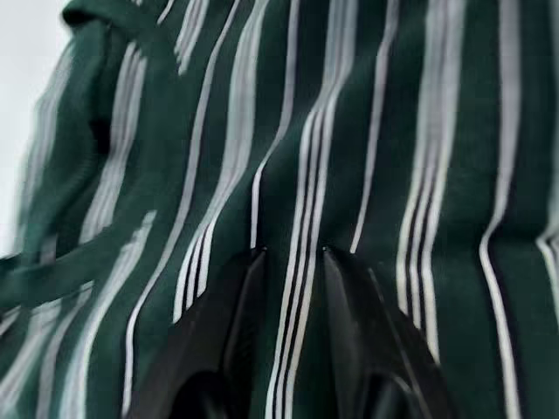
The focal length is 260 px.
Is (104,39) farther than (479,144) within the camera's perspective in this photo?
Yes

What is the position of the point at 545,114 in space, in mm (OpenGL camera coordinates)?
(79, 35, -79)

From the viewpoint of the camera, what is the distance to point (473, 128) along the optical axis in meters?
0.080

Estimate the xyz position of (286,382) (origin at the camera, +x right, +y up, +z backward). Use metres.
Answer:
(0.000, -0.055, -0.093)

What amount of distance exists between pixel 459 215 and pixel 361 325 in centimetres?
4.7

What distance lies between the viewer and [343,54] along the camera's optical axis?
0.100m

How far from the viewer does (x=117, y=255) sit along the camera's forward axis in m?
0.116

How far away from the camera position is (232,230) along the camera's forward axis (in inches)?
3.99

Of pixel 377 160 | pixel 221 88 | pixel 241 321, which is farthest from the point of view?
pixel 221 88

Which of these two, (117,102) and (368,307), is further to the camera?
(117,102)

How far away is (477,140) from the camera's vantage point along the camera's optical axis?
0.080 meters

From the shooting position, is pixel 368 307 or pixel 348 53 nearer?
pixel 368 307

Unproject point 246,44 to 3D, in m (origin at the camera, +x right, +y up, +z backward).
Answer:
(-0.017, 0.082, -0.118)

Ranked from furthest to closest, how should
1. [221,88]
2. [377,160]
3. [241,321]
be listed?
[221,88] → [377,160] → [241,321]

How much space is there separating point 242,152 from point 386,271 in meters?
0.075

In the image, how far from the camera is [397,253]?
87 millimetres

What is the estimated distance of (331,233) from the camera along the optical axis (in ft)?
0.312

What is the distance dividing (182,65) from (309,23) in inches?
2.48

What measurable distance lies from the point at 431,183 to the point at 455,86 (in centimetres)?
3.0

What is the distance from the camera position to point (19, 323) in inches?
5.00

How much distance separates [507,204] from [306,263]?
6.3 centimetres

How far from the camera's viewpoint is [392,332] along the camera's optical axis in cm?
6.0

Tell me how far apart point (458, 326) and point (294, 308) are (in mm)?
51
